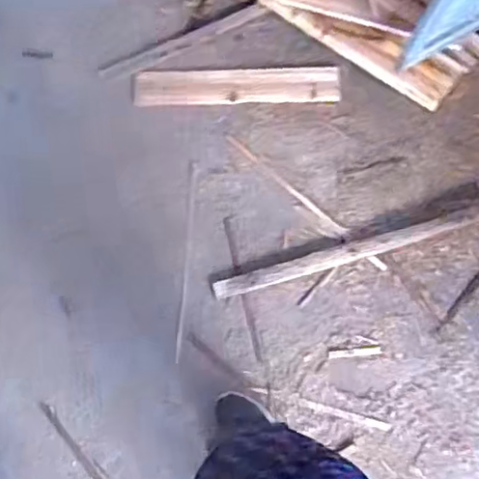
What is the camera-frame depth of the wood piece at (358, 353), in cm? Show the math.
Edge pixels: (327, 355), (383, 351)
Actual size parallel to the image plane ≈ 12.9 cm
Size in the image = √((383 - 327)² + (355 - 351)²) = 56 px
Focal length ≈ 590 px
Depth = focal length × actual size / size in the image = 590 × 12.9 / 56 = 135.9 cm
